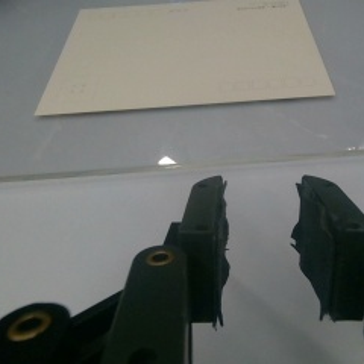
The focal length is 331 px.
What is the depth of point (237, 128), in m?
0.194
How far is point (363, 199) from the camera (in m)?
0.161
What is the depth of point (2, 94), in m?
0.218
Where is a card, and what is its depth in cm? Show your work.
Location: (185, 58)
Endpoints: (56, 63), (315, 45)
Apparent size = sqrt((315 - 56)^2 + (63 - 45)^2) = 260 px
Actual size ≈ 18.9 cm
Depth = focal length * actual size / apparent size = 331 * 18.9 / 260 = 24.1 cm
